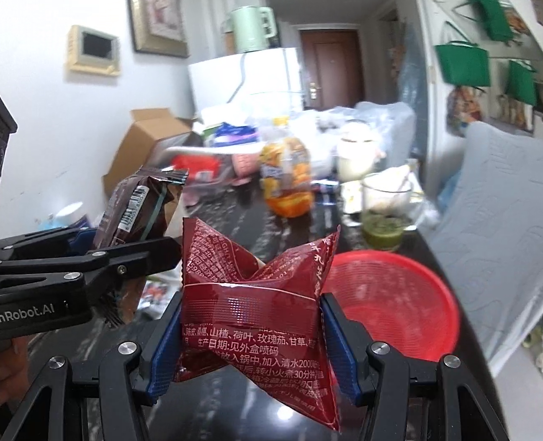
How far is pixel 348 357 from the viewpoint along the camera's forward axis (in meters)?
0.070

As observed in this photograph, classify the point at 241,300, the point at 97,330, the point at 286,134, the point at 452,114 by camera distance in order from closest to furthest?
the point at 241,300 → the point at 97,330 → the point at 286,134 → the point at 452,114

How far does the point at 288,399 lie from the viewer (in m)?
0.078

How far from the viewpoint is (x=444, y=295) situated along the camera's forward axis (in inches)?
8.45

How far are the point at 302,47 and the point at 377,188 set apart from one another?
373.5cm

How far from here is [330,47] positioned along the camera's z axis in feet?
10.231

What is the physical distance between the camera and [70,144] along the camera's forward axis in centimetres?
49.2

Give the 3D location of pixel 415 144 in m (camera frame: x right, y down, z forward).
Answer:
(1.242, -0.652, 1.905)

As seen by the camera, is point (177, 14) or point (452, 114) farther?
point (452, 114)

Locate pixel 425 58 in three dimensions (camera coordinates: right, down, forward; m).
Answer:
(1.207, -1.254, 1.440)

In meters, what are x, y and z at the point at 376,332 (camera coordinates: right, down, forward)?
(0.121, 0.125, 0.257)

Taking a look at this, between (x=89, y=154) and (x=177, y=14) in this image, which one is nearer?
(x=89, y=154)

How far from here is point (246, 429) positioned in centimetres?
17.6

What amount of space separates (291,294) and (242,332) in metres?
0.023

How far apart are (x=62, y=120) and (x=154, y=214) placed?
23.89 inches

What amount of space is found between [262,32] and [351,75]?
2958 mm

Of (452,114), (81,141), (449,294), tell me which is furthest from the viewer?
(452,114)

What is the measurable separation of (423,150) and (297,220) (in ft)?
6.105

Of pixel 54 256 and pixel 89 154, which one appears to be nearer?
pixel 54 256

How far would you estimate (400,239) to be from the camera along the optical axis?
0.375 metres

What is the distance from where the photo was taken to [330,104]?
3.569 meters

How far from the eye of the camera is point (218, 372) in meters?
0.234

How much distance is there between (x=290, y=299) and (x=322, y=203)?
48.8cm
